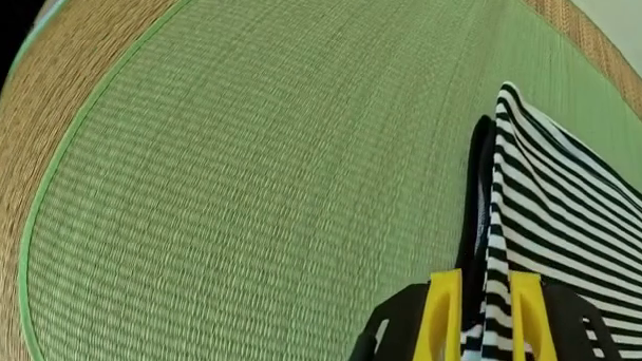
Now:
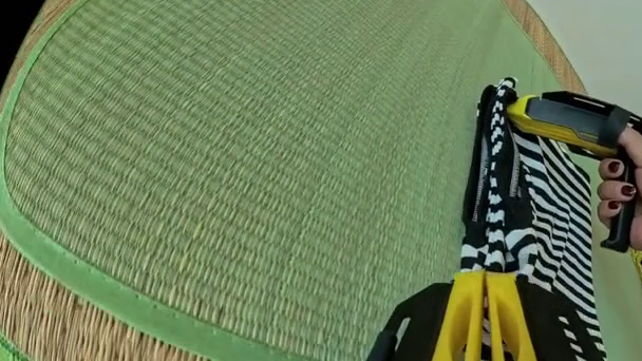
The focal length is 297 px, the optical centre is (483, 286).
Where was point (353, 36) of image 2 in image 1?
[305, 118]
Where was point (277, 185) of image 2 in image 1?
[257, 332]
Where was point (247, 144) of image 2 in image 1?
[223, 301]
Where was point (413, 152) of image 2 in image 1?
[391, 239]
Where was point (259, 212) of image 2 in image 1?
out of view
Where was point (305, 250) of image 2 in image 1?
out of view
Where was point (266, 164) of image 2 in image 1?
[243, 315]
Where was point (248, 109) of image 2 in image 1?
[214, 264]
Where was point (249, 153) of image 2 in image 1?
[227, 310]
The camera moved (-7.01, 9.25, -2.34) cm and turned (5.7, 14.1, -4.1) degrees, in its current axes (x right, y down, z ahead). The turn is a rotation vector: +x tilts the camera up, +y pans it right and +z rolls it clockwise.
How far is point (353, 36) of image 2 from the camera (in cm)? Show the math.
Same point in image 1: (305, 118)
Lens distortion: too large to triangulate
Depth by eye ~ 19.9 cm
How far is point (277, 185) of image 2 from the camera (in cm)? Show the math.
Same point in image 1: (257, 332)
Lens distortion: too large to triangulate
Depth by eye ~ 14.3 cm
